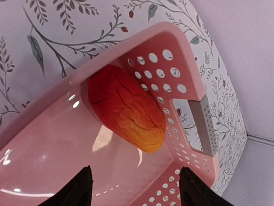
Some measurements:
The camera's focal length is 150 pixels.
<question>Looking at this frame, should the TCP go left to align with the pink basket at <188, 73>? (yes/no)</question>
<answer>No</answer>
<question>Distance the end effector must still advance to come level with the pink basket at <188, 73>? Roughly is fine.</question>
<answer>0.03 meters ahead.</answer>
